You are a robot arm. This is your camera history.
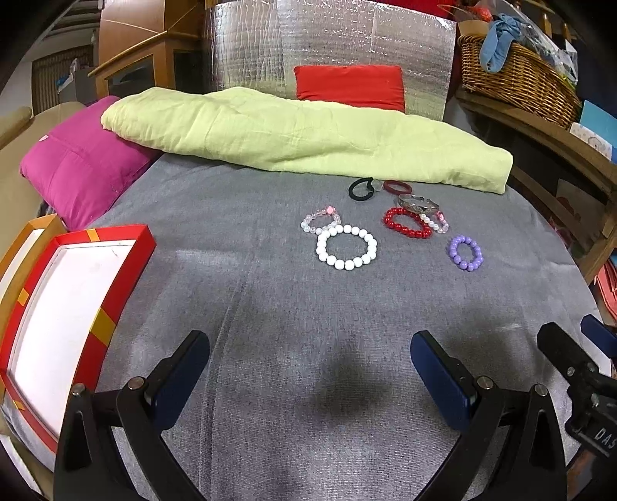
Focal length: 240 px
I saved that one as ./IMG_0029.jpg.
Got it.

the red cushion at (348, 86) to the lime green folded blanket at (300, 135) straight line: 22.0 inches
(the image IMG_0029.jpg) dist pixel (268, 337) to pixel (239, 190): 9.9 inches
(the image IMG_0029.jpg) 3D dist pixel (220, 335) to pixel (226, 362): 1.0 inches
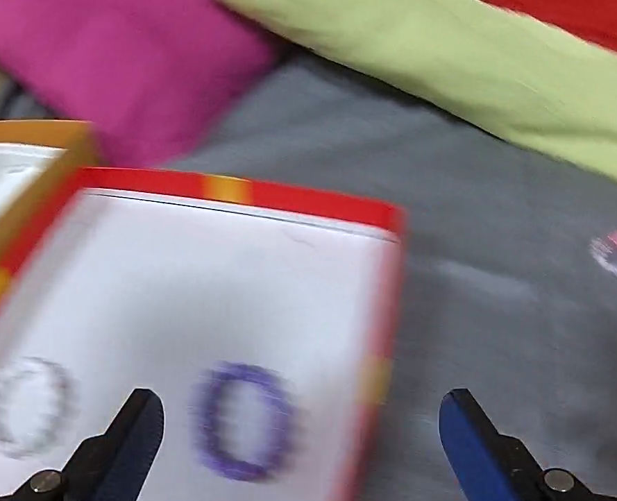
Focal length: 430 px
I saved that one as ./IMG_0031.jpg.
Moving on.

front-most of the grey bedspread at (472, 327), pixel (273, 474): pixel (273, 474)
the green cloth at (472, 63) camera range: 15.1 inches
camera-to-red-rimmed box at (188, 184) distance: 12.3 inches
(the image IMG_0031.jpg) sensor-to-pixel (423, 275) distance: 11.2 inches
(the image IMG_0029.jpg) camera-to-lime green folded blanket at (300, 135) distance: 14.1 inches
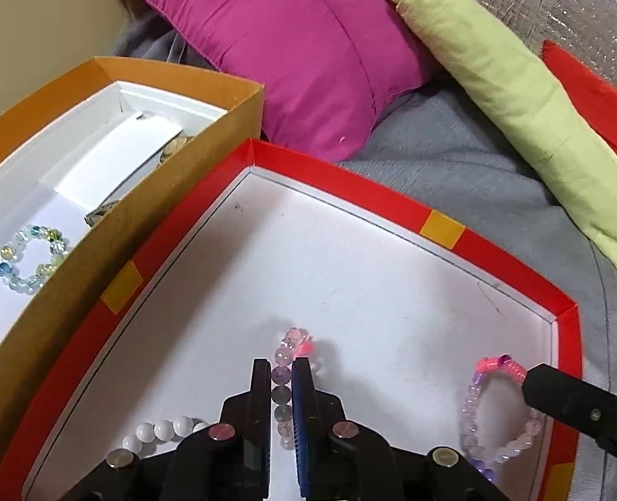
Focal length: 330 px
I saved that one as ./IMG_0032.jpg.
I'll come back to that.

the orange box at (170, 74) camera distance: 9.0 inches
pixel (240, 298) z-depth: 6.7 inches
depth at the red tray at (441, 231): 7.9 inches
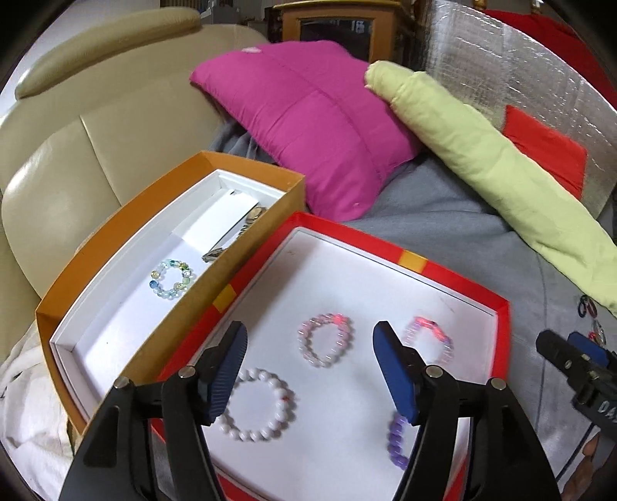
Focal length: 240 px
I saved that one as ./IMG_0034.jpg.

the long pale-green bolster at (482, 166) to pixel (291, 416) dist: 16.5 inches
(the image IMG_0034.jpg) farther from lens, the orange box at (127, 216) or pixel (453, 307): the orange box at (127, 216)
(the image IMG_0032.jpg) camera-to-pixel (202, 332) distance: 6.1 inches
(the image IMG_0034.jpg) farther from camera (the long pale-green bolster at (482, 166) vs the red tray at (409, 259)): the long pale-green bolster
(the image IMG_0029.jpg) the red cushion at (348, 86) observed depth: 26.6 inches
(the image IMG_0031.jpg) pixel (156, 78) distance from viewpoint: 14.8 inches
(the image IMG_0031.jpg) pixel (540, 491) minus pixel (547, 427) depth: -5.4 inches
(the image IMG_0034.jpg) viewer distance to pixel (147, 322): 8.2 inches
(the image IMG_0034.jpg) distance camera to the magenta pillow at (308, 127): 11.1 inches
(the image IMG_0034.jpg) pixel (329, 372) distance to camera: 7.3 inches
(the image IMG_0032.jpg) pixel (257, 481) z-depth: 2.4 inches
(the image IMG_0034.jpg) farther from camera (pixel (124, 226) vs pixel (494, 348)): pixel (124, 226)
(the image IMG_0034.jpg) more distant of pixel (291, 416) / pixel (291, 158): pixel (291, 158)
